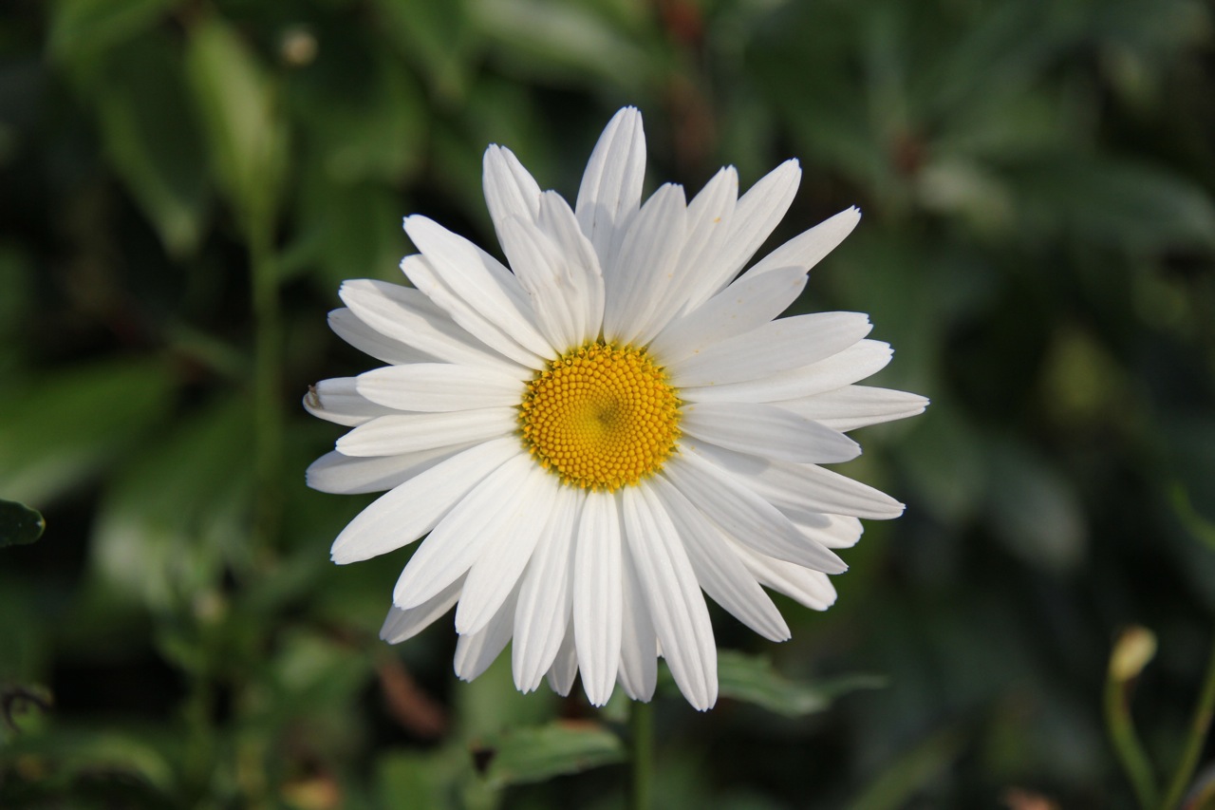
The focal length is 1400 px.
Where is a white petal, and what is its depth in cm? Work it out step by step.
Location: (671, 596)
Endpoints: (634, 486), (707, 708)
Apparent size = sqrt((707 - 634)**2 + (708 - 486)**2) = 234 px
Actual size ~ 2.8 cm
Depth = focal length * actual size / apparent size = 1400 * 2.8 / 234 = 16.8 cm
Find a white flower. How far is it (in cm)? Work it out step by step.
Location: (607, 424)
Endpoints: (334, 546), (864, 317)
Apparent size = sqrt((864 - 334)**2 + (546 - 317)**2) = 577 px
Actual size ~ 6.8 cm
Depth = focal length * actual size / apparent size = 1400 * 6.8 / 577 = 16.5 cm
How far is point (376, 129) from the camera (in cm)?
26.6
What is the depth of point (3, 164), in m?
0.287
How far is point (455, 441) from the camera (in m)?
0.170
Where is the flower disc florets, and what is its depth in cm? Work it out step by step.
Location: (600, 416)
Endpoints: (519, 421), (678, 412)
Apparent size = sqrt((678 - 519)**2 + (421 - 412)**2) = 159 px
Actual size ~ 2.0 cm
Depth = focal length * actual size / apparent size = 1400 * 2.0 / 159 = 17.6 cm
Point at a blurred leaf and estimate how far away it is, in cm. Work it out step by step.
Location: (155, 139)
Endpoints: (130, 47), (186, 254)
Apparent size = sqrt((186 - 130)**2 + (254 - 47)**2) = 214 px
Actual size ~ 4.0 cm
Depth = focal length * actual size / apparent size = 1400 * 4.0 / 214 = 26.2 cm
